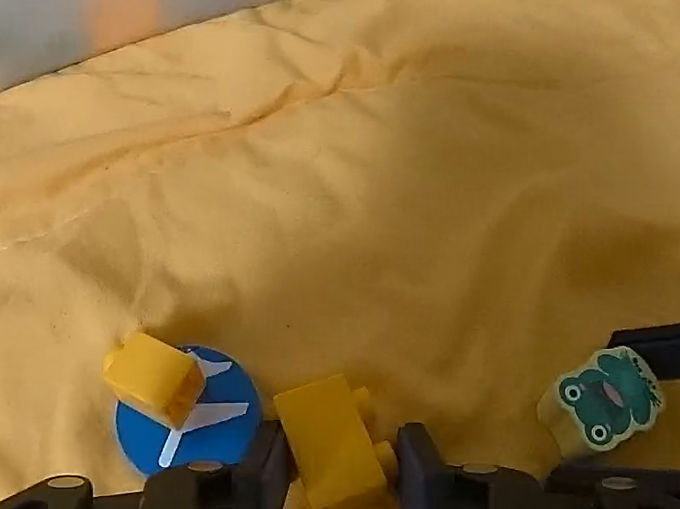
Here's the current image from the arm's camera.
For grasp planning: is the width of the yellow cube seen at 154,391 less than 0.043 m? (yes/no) yes
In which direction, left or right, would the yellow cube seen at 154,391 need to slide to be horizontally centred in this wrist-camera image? right
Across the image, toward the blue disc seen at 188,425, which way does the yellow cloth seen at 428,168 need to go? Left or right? left
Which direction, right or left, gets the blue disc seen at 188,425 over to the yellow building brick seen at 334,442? right
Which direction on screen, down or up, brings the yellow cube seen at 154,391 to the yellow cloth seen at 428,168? up
